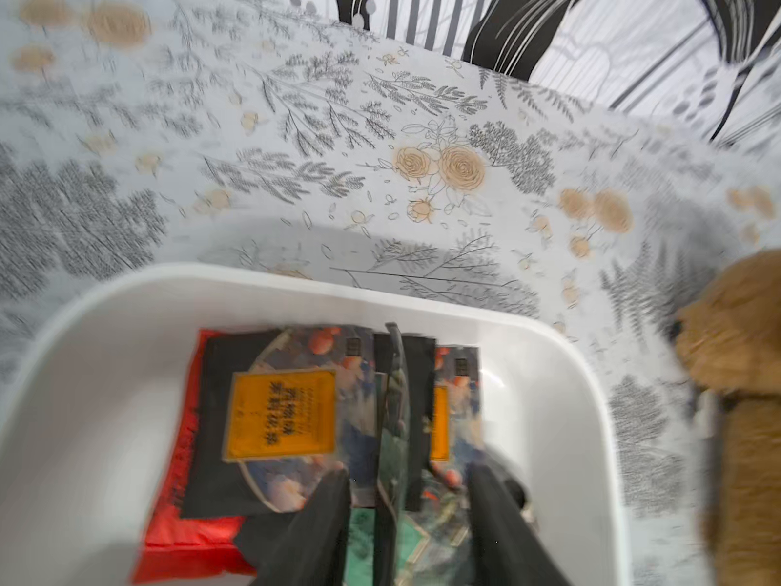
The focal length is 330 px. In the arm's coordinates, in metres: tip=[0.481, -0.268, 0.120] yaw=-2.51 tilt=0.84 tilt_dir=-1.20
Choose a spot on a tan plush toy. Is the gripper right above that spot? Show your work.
Tan plush toy: at (770, 343)
Where the gripper would land: (366, 459)
Offset right in the image ≈ 0.262 m
Offset up in the image ≈ 0.060 m
Image right, in the arm's axes = (cos(yaw), sin(yaw)) = (cos(-2.51), sin(-2.51)) = (-0.807, -0.590)
Image up, in the arm's axes = (-sin(yaw), cos(yaw)) = (0.590, -0.807)
Move = offset right × image right + offset up × image up = 0.262 × (-0.807, -0.590) + 0.060 × (0.590, -0.807) = (-0.176, -0.203) m
New position = tip + move = (0.481, -0.268) + (-0.176, -0.203) = (0.305, -0.471) m
Length of the move = √((-0.176)² + (-0.203)²) = 0.269 m
Lined up (within 0.02 m)? 0.269 ≥ 0.02, so no
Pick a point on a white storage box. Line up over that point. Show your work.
White storage box: at (53, 526)
Where the gripper would land: (366, 459)
Offset right in the image ≈ -0.116 m
Offset up in the image ≈ -0.020 m
Image right, in the arm's axes = (cos(yaw), sin(yaw)) = (cos(-2.51), sin(-2.51)) = (-0.807, -0.590)
Image up, in the arm's axes = (-sin(yaw), cos(yaw)) = (0.590, -0.807)
Move = offset right × image right + offset up × image up = -0.116 × (-0.807, -0.590) + (-0.020) × (0.590, -0.807) = (0.082, 0.085) m
New position = tip + move = (0.481, -0.268) + (0.082, 0.085) = (0.563, -0.183) m
Length of the move = √(0.082² + 0.085²) = 0.118 m
Lined up already (within 0.02 m)? 0.118 ≥ 0.02, so no
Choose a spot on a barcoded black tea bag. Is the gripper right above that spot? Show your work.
Barcoded black tea bag: at (288, 399)
Where the gripper would land: (366, 459)
Offset right in the image ≈ -0.036 m
Offset up in the image ≈ 0.024 m
Image right, in the arm's axes = (cos(yaw), sin(yaw)) = (cos(-2.51), sin(-2.51)) = (-0.807, -0.590)
Image up, in the arm's axes = (-sin(yaw), cos(yaw)) = (0.590, -0.807)
Move = offset right × image right + offset up × image up = -0.036 × (-0.807, -0.590) + 0.024 × (0.590, -0.807) = (0.043, 0.002) m
New position = tip + move = (0.481, -0.268) + (0.043, 0.002) = (0.524, -0.266) m
Length of the move = √(0.043² + 0.002²) = 0.043 m
Lined up (within 0.02 m)? 0.043 ≥ 0.02, so no
